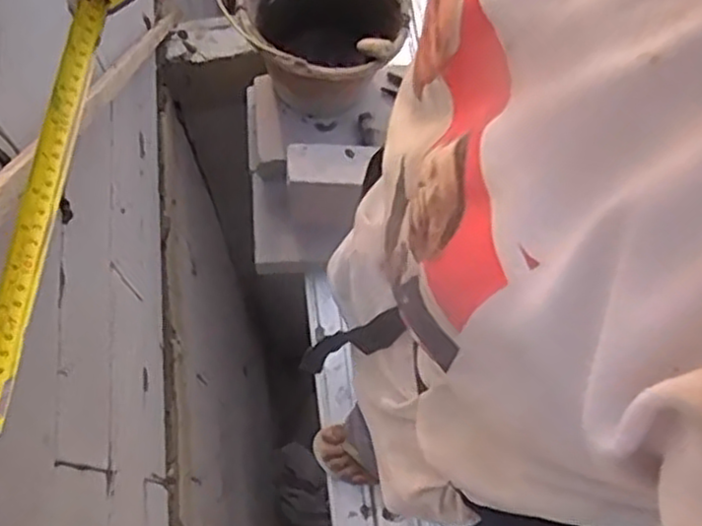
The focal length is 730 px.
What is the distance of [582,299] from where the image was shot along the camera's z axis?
7.92 inches

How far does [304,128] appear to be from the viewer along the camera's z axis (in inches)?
54.66

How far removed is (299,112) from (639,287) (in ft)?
4.126

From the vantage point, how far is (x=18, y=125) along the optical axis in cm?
74.0

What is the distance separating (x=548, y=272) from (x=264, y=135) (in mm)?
1219

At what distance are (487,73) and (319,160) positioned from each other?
978 millimetres

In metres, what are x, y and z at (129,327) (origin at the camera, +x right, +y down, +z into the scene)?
(-0.350, 0.102, 1.131)

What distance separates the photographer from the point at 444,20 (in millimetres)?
300

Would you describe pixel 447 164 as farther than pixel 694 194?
Yes

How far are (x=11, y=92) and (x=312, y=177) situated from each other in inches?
23.02

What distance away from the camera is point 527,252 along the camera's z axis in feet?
0.732

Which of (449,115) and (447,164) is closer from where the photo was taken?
(447,164)

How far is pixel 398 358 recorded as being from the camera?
486mm

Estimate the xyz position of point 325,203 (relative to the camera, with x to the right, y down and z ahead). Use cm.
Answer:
(-5.0, -11.4, 141.7)

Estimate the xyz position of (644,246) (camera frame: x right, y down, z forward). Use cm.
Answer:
(6.8, -0.4, 17.6)

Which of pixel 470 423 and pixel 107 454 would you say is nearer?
pixel 470 423

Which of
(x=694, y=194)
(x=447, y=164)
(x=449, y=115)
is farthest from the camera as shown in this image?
(x=449, y=115)

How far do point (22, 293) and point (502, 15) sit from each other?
30.0 centimetres

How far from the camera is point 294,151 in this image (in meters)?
1.257

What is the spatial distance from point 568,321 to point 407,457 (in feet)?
1.041

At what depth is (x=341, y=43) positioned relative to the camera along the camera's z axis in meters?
1.371

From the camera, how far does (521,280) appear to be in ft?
0.739

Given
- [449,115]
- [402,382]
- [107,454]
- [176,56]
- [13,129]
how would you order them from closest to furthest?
1. [449,115]
2. [402,382]
3. [13,129]
4. [107,454]
5. [176,56]
